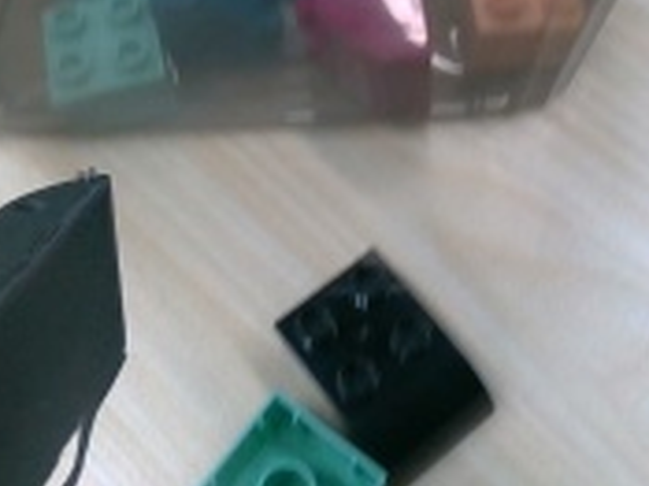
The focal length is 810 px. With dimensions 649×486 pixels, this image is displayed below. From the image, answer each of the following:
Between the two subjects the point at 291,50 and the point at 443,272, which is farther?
the point at 443,272

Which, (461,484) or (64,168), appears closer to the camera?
(461,484)

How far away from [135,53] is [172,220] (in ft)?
0.181

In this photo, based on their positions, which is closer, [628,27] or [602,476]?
[602,476]

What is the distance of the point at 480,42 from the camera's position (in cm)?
19.2

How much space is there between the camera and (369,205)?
0.751 feet

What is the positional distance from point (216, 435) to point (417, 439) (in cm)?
5.2

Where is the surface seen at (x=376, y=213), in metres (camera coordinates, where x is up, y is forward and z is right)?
(0.009, 0.228, 0.015)

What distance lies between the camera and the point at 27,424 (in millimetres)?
76

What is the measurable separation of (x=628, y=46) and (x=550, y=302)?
0.288 feet

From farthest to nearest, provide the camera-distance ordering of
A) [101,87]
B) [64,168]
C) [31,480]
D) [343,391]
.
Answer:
[64,168] → [101,87] → [343,391] → [31,480]

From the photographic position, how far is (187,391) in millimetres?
215

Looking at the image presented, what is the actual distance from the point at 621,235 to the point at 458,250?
0.045 metres

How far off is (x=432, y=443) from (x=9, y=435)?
5.29 inches

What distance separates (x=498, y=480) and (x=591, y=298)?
0.174ft

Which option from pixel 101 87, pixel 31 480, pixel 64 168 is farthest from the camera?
pixel 64 168

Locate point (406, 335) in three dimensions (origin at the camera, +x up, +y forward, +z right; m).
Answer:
(-0.021, 0.193, 0.020)

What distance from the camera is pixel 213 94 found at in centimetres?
21.8

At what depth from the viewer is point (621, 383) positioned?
0.205m

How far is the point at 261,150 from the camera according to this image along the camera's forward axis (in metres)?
0.239

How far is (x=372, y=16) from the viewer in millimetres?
179

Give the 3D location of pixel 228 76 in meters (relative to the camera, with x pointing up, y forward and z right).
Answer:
(0.043, 0.207, -0.025)

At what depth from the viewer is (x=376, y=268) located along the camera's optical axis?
0.198 m
